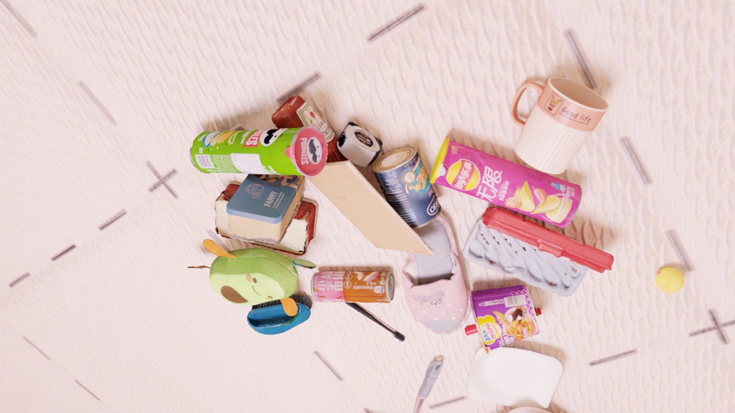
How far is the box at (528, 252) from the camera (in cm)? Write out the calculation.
Edges: (481, 216), (609, 270)
Physical span ≈ 21.9 cm
Apparent span = √((609 - 481)² + (270 - 216)²) = 139 px
Focal length ≈ 530 px
Depth = focal length · physical span / apparent span = 530 · 21.9 / 139 = 83.5 cm
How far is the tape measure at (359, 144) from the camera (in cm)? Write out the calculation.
Edges: (341, 133), (377, 157)
Physical span ≈ 6.6 cm
Apparent span = √((377 - 341)² + (157 - 133)²) = 43 px
Depth = focal length · physical span / apparent span = 530 · 6.6 / 43 = 81.3 cm
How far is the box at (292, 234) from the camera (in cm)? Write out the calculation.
Edges: (214, 206), (315, 230)
Physical span ≈ 17.9 cm
Apparent span = √((315 - 214)² + (230 - 206)²) = 104 px
Depth = focal length · physical span / apparent span = 530 · 17.9 / 104 = 91.2 cm
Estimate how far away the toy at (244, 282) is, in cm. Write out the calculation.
Edges: (188, 267), (296, 290)
Physical span ≈ 19.8 cm
Apparent span = √((296 - 188)² + (290 - 267)²) = 110 px
Depth = focal length · physical span / apparent span = 530 · 19.8 / 110 = 95.4 cm
